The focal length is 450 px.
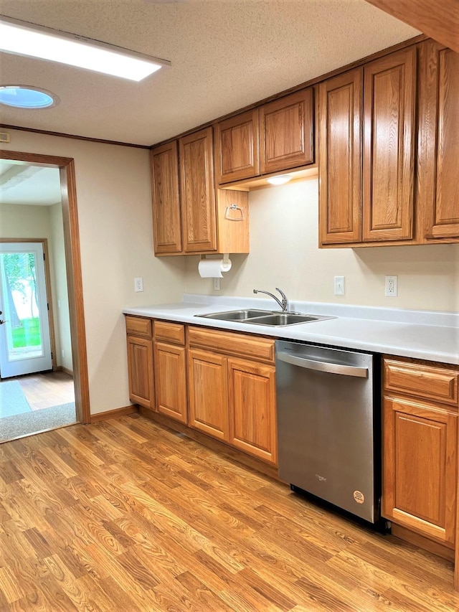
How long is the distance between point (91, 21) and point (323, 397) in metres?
1.96

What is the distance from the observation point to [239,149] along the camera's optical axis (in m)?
3.03

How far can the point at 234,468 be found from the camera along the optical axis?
9.46 feet

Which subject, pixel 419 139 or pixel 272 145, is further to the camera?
pixel 272 145

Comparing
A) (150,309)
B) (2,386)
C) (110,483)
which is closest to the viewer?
(110,483)

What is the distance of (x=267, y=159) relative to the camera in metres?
2.82

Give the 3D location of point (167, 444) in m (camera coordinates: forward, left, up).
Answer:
(3.31, 0.46, -1.02)

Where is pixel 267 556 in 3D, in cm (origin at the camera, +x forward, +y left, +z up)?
(202, -17, -112)

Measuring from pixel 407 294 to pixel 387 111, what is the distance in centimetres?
97

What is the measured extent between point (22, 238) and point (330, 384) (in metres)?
5.31

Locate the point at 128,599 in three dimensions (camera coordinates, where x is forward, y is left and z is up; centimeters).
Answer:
(179, 40, -117)

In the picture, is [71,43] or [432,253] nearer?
[71,43]

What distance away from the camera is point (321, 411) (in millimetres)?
2256

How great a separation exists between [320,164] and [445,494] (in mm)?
1744

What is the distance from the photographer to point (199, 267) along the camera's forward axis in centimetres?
374

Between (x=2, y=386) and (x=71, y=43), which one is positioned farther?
(x=2, y=386)

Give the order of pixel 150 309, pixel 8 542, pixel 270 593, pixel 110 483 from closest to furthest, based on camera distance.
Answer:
pixel 270 593 → pixel 8 542 → pixel 110 483 → pixel 150 309

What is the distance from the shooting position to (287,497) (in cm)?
251

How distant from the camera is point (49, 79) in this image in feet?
7.84

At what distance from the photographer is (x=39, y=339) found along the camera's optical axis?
6.33m

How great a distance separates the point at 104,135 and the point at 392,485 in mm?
3164

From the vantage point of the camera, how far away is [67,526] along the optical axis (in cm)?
231

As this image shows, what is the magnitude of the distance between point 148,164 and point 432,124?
8.57 ft
